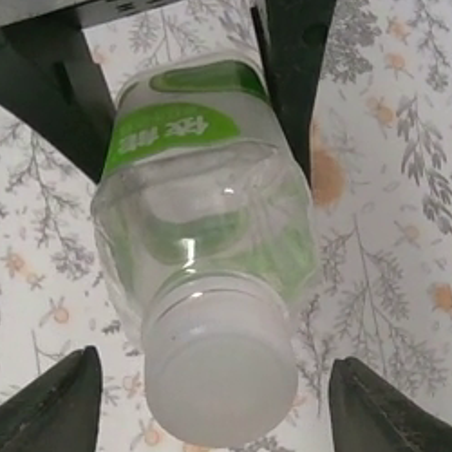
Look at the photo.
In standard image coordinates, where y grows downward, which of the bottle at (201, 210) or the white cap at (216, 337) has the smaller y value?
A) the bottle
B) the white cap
A)
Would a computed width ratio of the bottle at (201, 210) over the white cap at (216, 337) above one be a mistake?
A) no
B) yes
A)
